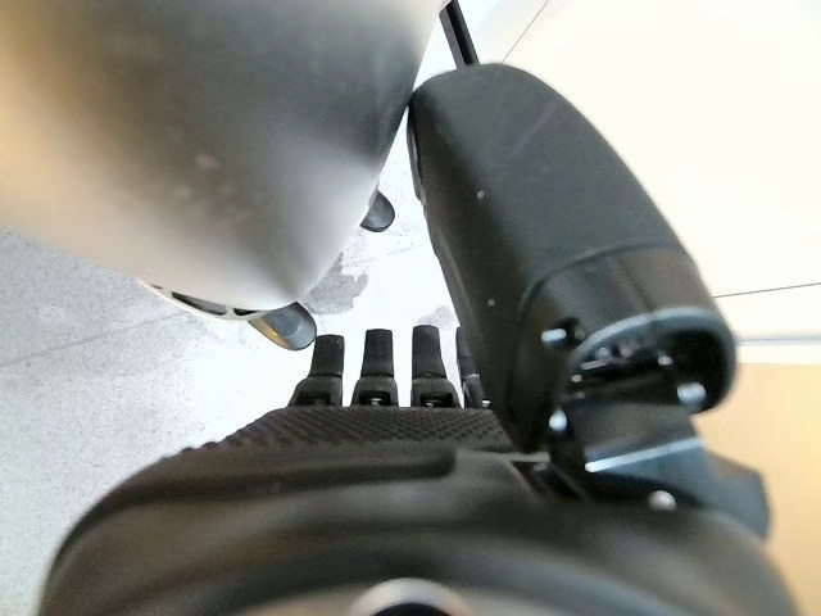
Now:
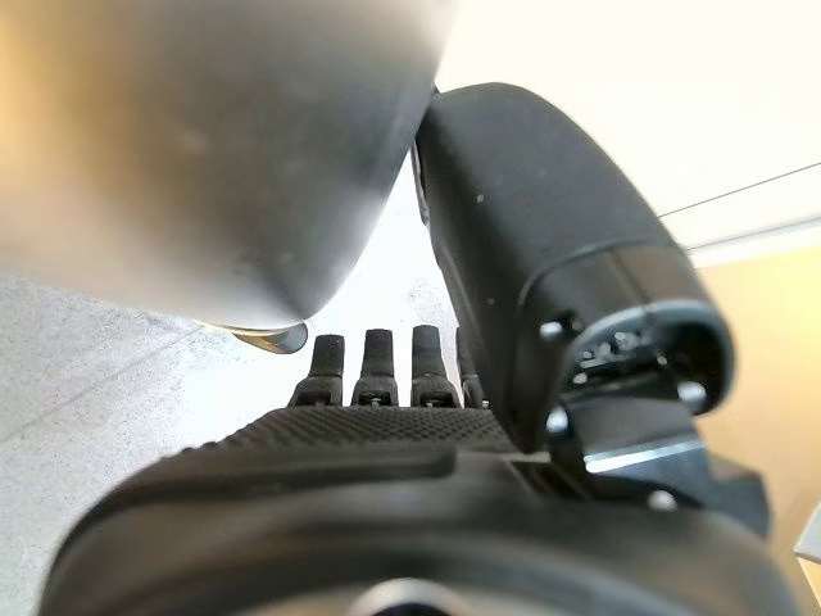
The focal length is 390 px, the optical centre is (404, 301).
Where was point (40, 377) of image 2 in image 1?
[61, 313]
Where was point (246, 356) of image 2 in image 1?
[252, 341]
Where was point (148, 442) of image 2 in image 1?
[138, 400]
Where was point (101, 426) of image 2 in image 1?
[101, 374]
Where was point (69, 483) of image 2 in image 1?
[56, 419]
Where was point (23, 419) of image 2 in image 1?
[34, 348]
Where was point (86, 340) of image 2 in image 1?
[111, 290]
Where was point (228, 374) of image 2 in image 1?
[230, 354]
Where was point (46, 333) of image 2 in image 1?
[79, 274]
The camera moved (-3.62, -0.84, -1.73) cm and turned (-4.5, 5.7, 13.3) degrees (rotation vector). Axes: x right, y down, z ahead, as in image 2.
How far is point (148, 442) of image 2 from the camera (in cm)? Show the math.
Match in image 1: (138, 400)
Lens distortion: small
Without the rotation = (138, 400) rotated by (4.5, -5.7, -13.3) degrees = (113, 440)
Disparity in x = 113 - 148 = -35 px
Pixels from centre = 113 - 404 = -291 px
Depth = (focal length * move right - pixels from centre * move ahead) / disparity = (390 * (-3.62) - (-291) * (-1.73)) / (-35) = (-1411.8 - 503.43) / (-35) = -1915.23 / (-35) = 54.7 cm
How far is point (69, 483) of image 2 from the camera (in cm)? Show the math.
Match in image 1: (56, 419)
Lens distortion: small
Without the rotation = (56, 419) rotated by (4.5, -5.7, -13.3) degrees = (29, 482)
Disparity in x = 29 - 69 = -40 px
Pixels from centre = 29 - 404 = -375 px
Depth = (focal length * move right - pixels from centre * move ahead) / disparity = (390 * (-3.62) - (-375) * (-1.73)) / (-40) = (-1411.8 - 648.75) / (-40) = -2060.55 / (-40) = 51.5 cm
